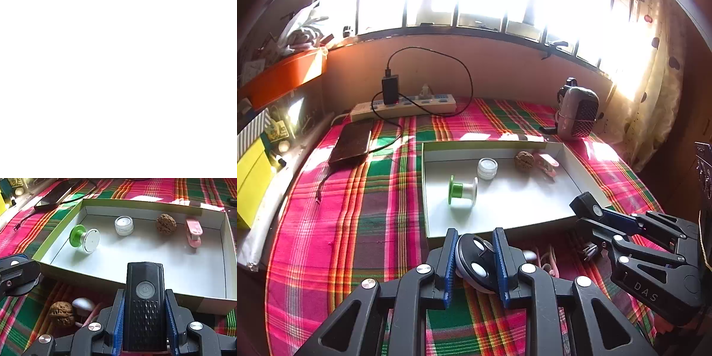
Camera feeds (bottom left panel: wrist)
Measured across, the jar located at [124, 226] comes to 2.7 cm.
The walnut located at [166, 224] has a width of 3.0 cm.
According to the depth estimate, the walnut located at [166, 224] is 22.7 cm from the camera.
